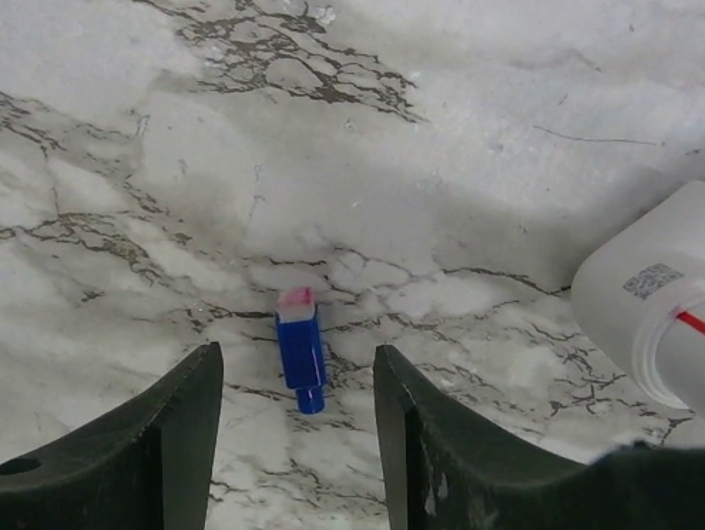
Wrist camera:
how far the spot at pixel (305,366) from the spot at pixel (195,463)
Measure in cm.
6.3
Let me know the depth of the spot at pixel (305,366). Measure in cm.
17.0
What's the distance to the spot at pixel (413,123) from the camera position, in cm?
16.1
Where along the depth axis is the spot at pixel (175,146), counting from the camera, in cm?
16.0
